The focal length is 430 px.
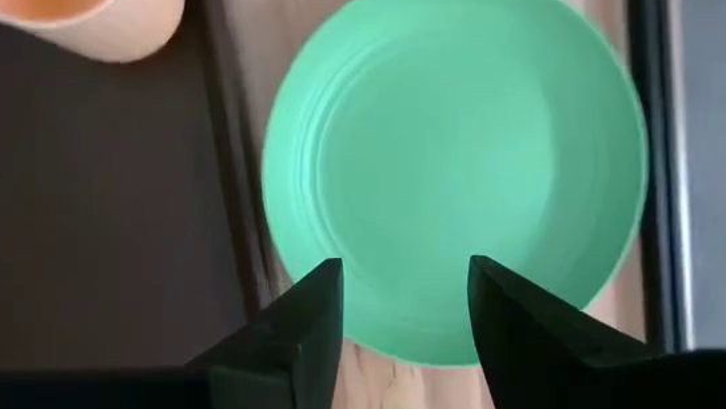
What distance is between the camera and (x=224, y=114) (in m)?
0.269

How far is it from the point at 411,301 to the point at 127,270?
0.614ft

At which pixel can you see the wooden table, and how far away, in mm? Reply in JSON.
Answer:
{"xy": [375, 393], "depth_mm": 310}

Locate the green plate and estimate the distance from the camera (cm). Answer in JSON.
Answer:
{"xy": [463, 132], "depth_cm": 30.1}

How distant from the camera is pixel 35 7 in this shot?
7.61 inches

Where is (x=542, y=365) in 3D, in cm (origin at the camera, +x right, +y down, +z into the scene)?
(2.8, 2.5, 6.8)

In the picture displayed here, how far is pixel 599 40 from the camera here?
0.897ft

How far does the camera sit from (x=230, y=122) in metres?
0.267

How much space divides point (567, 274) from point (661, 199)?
9.5 cm

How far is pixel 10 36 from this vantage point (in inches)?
9.98

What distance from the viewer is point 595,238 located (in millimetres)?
294

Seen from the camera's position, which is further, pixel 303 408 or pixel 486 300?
pixel 486 300

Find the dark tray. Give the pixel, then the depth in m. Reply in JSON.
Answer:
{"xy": [62, 213], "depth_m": 0.267}

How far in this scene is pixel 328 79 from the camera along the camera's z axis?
26.7 centimetres

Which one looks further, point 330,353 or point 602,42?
point 602,42

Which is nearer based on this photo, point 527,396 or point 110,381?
point 110,381

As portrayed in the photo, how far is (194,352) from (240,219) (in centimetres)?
9.5

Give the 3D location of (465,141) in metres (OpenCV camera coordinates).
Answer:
(0.071, -0.044, 0.301)

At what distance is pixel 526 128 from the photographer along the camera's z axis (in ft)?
1.008

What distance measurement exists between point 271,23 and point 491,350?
0.254 m
